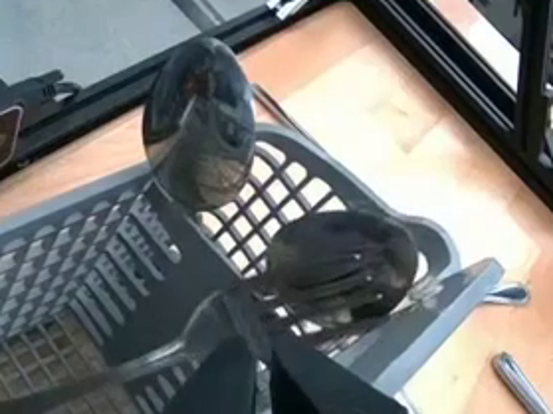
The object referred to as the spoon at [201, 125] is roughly 6 centimetres long.
